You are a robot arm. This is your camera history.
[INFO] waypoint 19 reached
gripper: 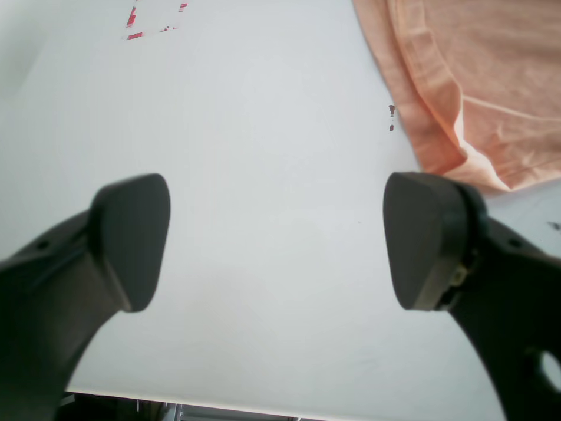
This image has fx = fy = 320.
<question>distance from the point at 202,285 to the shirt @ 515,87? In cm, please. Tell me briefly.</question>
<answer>Looks like 24.7 cm.</answer>
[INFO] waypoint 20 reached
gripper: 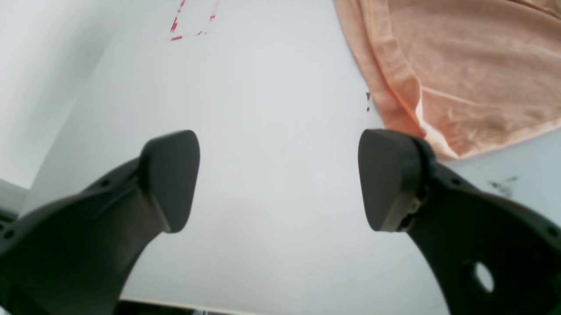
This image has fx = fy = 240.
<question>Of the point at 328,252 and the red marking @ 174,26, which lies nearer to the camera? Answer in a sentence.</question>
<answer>It looks like the point at 328,252 is nearer.</answer>
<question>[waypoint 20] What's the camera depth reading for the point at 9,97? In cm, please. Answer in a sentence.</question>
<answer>The camera is 41.2 cm from the point at 9,97.</answer>
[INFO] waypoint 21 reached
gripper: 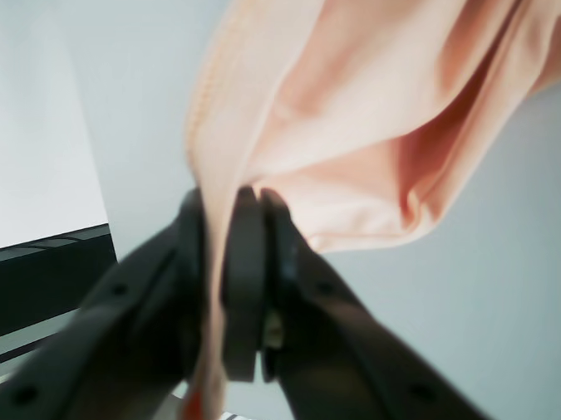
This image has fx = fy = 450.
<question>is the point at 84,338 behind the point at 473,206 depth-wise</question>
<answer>no</answer>
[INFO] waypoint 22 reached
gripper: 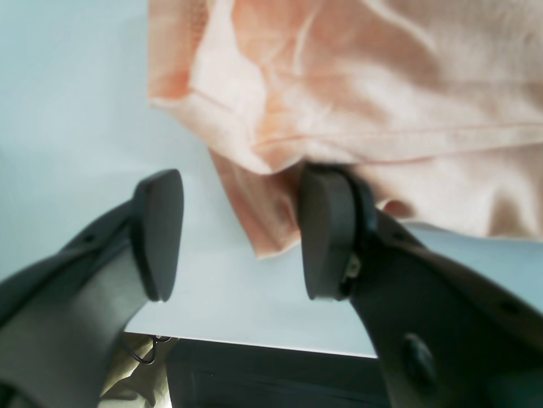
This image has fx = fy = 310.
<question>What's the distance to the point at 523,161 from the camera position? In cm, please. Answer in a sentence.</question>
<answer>The point at 523,161 sits about 9.3 cm away.</answer>
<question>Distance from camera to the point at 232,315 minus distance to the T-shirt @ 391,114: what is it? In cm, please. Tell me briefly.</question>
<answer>Something like 5.5 cm.</answer>
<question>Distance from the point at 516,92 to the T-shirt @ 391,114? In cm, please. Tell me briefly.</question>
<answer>About 3.3 cm, straight-line.</answer>
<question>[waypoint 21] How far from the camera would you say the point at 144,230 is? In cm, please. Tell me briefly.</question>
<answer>Somewhere near 34.5 cm.</answer>
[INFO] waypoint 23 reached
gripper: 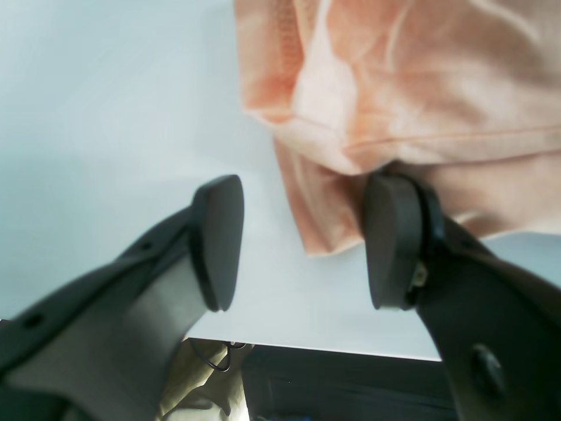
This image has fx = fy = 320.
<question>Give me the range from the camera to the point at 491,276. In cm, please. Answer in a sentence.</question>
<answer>It's about 6.1 cm away.</answer>
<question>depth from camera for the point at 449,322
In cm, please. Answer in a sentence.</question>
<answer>I'd say 7.5 cm.</answer>
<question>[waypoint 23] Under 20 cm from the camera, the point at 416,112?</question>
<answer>yes</answer>
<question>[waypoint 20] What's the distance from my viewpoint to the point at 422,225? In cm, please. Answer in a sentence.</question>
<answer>It's roughly 7.3 cm from the lens.</answer>
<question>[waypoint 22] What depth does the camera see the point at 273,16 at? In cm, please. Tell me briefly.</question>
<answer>9.7 cm from the camera.</answer>
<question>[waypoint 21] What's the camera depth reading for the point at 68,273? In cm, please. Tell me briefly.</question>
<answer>102.4 cm or so.</answer>
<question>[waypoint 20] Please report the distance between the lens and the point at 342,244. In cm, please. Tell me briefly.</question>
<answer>About 17.8 cm from the camera.</answer>
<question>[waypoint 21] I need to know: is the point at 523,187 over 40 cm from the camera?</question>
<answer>no</answer>
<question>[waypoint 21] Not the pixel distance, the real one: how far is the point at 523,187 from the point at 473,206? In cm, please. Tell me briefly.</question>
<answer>About 2.0 cm.</answer>
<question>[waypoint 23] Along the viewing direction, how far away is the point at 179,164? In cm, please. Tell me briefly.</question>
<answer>16.4 cm.</answer>
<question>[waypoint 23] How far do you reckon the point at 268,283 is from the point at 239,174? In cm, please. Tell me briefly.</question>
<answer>Looks like 5.5 cm.</answer>
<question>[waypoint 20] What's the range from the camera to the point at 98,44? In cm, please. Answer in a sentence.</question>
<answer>It's about 52.5 cm away.</answer>
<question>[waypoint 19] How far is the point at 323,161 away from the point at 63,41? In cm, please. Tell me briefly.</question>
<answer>Around 44.3 cm, point to point.</answer>
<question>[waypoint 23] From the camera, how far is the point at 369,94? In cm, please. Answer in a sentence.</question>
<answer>The depth is 9.6 cm.</answer>
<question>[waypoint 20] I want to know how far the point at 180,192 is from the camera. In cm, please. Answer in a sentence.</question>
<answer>I'd estimate 9.1 cm.</answer>
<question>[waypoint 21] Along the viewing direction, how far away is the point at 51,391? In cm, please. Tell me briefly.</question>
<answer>Maybe 5.7 cm.</answer>
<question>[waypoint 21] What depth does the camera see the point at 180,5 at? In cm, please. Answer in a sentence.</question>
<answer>The point at 180,5 sits about 28.5 cm away.</answer>
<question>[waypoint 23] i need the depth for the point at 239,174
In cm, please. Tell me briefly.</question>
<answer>About 15.0 cm from the camera.</answer>
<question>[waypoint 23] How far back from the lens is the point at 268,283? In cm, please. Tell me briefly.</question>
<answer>Somewhere near 15.9 cm.</answer>
